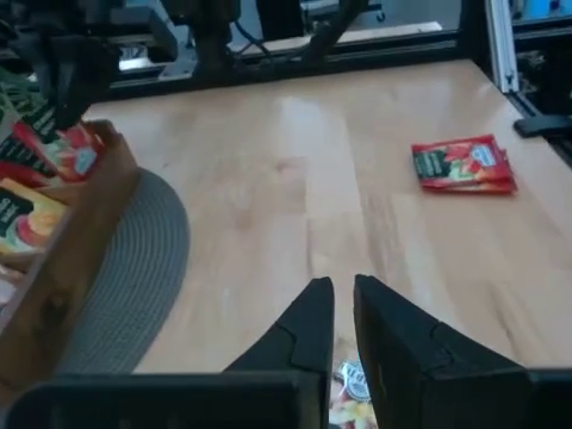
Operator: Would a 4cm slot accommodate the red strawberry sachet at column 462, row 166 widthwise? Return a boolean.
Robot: False
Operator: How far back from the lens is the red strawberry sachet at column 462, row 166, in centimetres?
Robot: Approximately 33.5cm.
